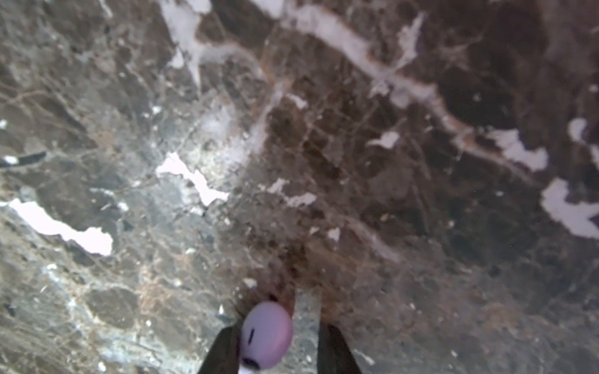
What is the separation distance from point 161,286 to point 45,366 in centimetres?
6.0

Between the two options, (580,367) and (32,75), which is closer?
(32,75)

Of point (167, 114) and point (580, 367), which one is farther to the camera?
point (580, 367)

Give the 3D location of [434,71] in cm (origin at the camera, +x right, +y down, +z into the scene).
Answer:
(2.9, -2.4, 7.3)

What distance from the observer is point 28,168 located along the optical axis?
86 millimetres

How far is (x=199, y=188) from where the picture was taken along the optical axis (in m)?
0.09

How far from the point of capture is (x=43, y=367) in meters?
0.12

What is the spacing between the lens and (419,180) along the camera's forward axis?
83mm

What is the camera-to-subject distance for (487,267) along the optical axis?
0.09 m

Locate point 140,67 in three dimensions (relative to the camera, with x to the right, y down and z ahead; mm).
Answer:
(-38, -27, 74)

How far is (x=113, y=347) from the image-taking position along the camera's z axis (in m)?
0.11

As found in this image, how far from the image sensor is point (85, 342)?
0.11 meters

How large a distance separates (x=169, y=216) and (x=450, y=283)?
0.257 feet

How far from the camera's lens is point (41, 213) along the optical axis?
9.1 cm

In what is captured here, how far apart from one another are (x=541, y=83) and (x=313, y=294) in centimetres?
7.3

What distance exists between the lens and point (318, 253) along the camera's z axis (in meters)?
0.09

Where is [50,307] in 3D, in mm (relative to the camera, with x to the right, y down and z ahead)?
(-82, 37, 105)

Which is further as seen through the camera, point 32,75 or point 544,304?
point 544,304

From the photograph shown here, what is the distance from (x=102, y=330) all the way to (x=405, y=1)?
125 millimetres

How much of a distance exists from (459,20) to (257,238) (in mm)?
68
